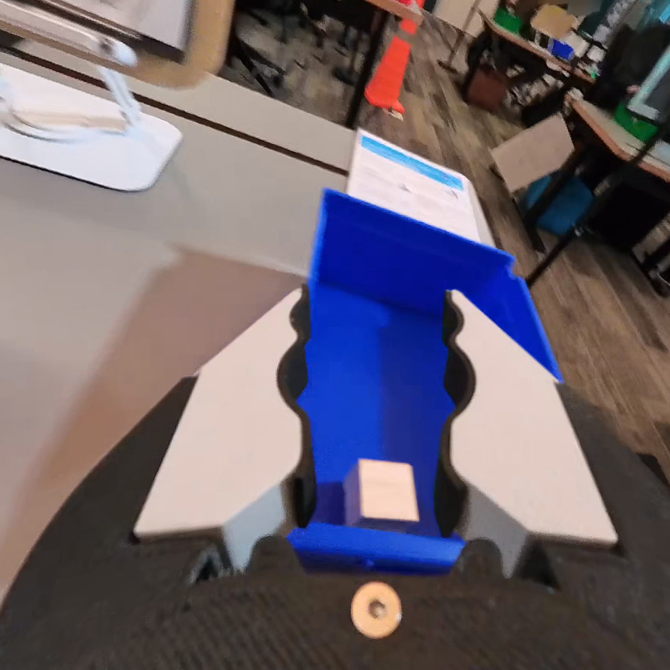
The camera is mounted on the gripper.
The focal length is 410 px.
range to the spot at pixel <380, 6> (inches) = 57.5
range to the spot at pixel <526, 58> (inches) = 144.4
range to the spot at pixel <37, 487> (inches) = 10.4
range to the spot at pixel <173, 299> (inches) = 15.0
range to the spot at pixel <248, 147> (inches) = 23.0
